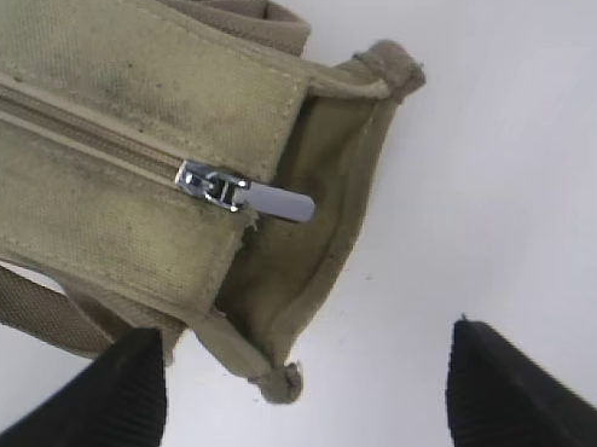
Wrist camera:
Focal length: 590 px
Please tell me how long the slider is.
1) 44 millimetres
2) 22 millimetres
1)
